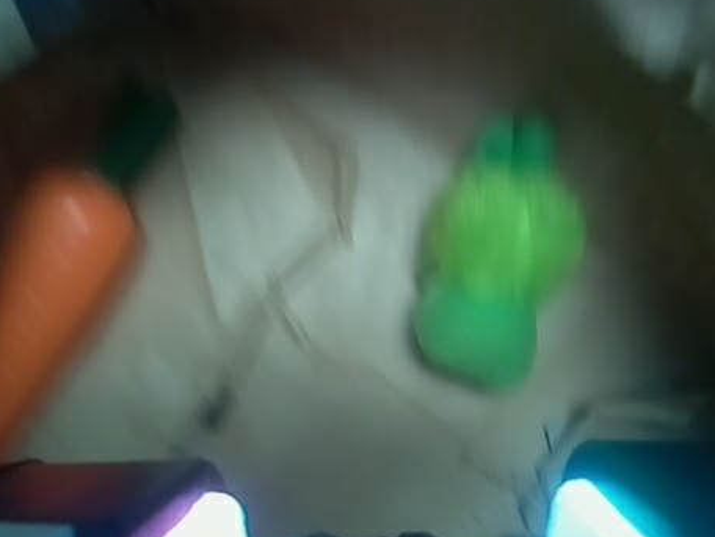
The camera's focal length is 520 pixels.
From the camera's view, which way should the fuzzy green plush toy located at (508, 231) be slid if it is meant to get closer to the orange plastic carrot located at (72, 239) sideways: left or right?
Left.

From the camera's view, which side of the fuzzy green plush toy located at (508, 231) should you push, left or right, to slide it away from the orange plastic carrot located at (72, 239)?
Left.

